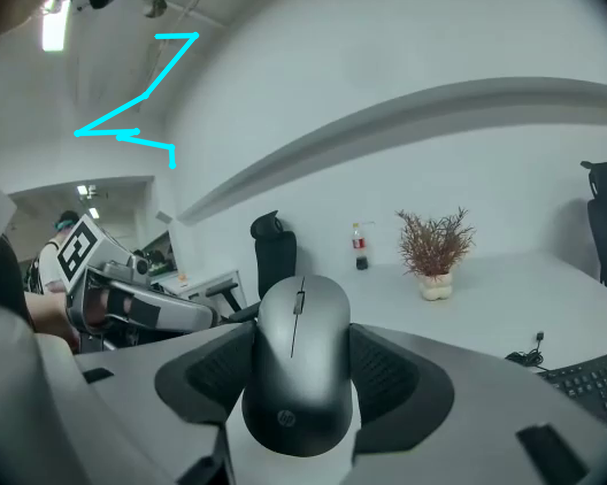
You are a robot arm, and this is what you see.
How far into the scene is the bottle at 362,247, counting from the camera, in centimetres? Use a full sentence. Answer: The distance from the camera to the bottle at 362,247 is 84.6 centimetres.
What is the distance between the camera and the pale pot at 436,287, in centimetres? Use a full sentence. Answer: The camera is separated from the pale pot at 436,287 by 42.5 centimetres.
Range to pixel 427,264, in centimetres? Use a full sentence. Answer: The scene depth at pixel 427,264 is 43.7 centimetres.
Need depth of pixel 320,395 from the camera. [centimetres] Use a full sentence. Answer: The range from the camera to pixel 320,395 is 7.3 centimetres.
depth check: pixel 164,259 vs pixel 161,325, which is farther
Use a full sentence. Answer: Given pixel 164,259 and pixel 161,325, the farther one from the lens is pixel 164,259.
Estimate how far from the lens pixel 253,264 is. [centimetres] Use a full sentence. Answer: The depth of pixel 253,264 is 145.9 centimetres.
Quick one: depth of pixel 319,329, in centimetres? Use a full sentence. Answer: The picture puts pixel 319,329 at a depth of 9.1 centimetres.
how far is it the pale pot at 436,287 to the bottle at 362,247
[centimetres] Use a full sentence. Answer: Taking depth into account, the pale pot at 436,287 and the bottle at 362,247 are 44.3 centimetres apart.
